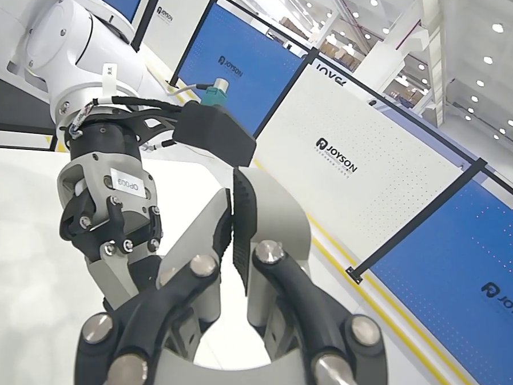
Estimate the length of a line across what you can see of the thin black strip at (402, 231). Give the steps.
Physical size ≈ 98.9 cm
Edge pixels: (352, 276), (484, 160)
Size in the image = √((484 - 352)² + (276 - 160)²) = 176 px
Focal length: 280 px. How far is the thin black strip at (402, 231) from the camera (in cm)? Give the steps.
Depth = focal length · physical size / size in the image = 280 · 98.9 / 176 = 157.3 cm
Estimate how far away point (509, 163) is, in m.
5.608
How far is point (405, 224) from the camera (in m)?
1.590
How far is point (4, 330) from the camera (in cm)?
25.9
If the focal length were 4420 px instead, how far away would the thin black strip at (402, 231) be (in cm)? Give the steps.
Depth = focal length · physical size / size in the image = 4420 · 98.9 / 176 = 2483.7 cm
